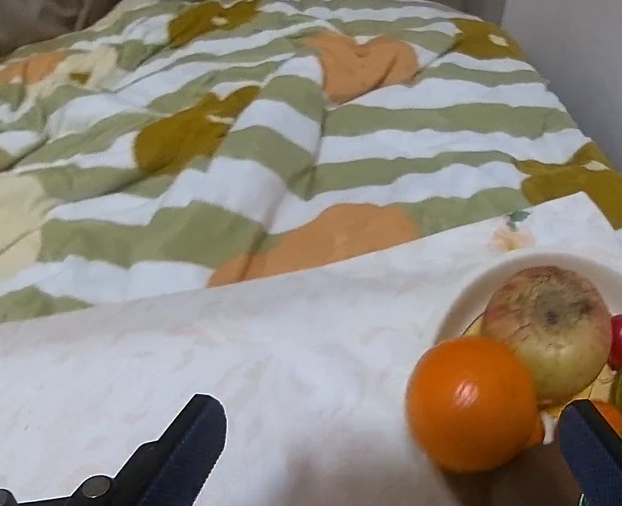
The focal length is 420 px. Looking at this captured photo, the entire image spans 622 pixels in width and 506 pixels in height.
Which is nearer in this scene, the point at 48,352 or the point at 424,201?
the point at 48,352

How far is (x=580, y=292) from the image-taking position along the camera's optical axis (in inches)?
6.71

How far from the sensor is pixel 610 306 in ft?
0.730

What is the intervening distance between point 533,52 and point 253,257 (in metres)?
0.969

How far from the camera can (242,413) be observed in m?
0.212

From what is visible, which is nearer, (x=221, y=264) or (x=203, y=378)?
(x=203, y=378)

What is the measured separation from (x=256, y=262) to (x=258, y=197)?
7.8cm

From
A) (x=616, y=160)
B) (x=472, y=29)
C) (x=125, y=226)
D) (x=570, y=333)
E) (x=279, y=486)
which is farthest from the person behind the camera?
(x=472, y=29)

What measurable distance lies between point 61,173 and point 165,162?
7.06 inches

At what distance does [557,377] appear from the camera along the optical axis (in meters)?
0.159

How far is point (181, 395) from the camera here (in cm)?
21.8

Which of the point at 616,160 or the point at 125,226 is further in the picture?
the point at 616,160

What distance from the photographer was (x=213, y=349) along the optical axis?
0.767 ft

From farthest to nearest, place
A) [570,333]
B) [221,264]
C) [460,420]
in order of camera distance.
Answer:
[221,264], [570,333], [460,420]

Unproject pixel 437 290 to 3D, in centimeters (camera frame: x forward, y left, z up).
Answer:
(25.3, -8.0, -2.4)

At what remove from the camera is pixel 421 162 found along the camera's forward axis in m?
0.572

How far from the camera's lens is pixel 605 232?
265 mm

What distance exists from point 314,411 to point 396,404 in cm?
4.5

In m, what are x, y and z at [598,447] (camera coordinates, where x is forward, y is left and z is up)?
(0.072, -0.066, -0.045)

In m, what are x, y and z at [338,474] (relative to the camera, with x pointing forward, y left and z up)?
(0.191, -0.010, -0.113)

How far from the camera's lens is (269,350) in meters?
0.233

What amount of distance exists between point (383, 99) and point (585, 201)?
471 millimetres

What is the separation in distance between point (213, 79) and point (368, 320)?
609 mm
